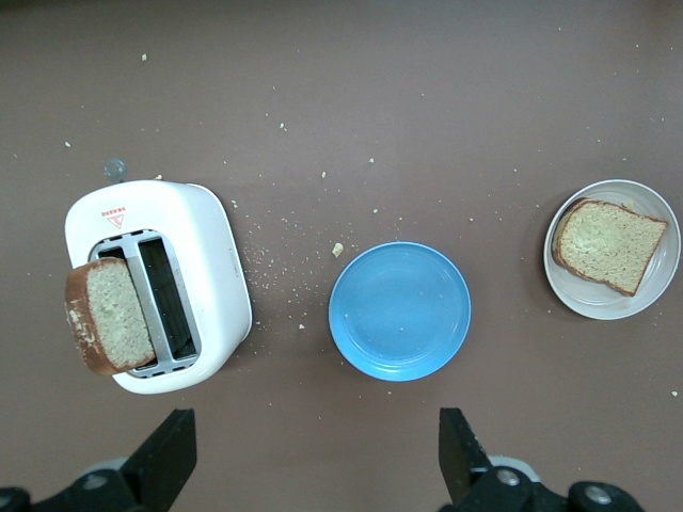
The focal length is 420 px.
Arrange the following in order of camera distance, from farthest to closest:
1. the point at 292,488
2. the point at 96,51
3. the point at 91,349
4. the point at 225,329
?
1. the point at 292,488
2. the point at 96,51
3. the point at 225,329
4. the point at 91,349

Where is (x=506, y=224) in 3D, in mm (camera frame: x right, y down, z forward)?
(230, -51, 587)

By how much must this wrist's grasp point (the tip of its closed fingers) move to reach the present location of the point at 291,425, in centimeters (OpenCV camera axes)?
(-6.8, 18.1, 44.5)

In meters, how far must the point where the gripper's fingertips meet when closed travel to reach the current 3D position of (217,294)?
0.301

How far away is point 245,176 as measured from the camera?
0.565m

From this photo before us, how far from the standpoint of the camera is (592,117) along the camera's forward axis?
0.573 metres

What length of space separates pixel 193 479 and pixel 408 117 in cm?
61.2

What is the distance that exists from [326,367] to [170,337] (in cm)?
24.2

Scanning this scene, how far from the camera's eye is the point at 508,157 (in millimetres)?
576

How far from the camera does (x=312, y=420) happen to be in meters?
0.610

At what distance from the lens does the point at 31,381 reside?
58.6cm

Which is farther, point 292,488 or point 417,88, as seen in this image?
point 292,488

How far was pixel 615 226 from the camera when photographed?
0.570 meters

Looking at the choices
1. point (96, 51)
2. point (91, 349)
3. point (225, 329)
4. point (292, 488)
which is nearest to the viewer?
point (91, 349)

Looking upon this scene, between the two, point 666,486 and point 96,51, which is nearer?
point 96,51

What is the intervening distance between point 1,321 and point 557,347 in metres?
0.799

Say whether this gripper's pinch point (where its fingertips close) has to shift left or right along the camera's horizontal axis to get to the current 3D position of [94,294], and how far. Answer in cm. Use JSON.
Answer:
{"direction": "left", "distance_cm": 20.4}

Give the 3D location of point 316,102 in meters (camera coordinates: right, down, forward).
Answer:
(-0.038, -0.213, 0.557)

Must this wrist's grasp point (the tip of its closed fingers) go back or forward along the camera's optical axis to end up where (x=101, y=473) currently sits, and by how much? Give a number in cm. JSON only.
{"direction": "back", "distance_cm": 5.9}

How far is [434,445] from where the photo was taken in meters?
0.621

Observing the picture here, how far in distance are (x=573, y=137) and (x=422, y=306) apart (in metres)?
0.319

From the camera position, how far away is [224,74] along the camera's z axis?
0.548 meters

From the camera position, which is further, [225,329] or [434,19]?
[434,19]

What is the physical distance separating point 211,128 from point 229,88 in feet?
0.193

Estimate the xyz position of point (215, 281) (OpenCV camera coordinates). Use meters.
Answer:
(-0.139, 0.022, 0.442)

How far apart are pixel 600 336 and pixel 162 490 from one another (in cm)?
65.6

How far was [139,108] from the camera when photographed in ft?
1.799
